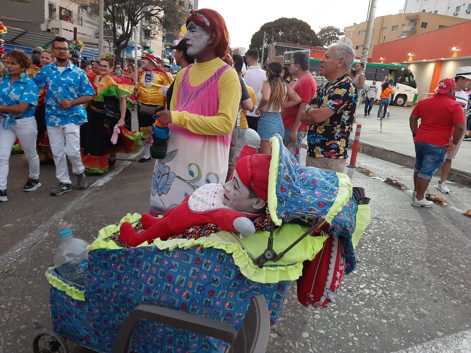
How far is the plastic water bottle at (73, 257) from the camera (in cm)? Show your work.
Edges: (71, 229), (64, 278)
Real size ≈ 28.7 cm
Size in pixels = sqrt((71 - 64)^2 + (278 - 229)^2) = 49 px
Focal length ≈ 340 px
Distance = focal length * real size / size in pixels = 340 * 28.7 / 49 = 199.1 cm
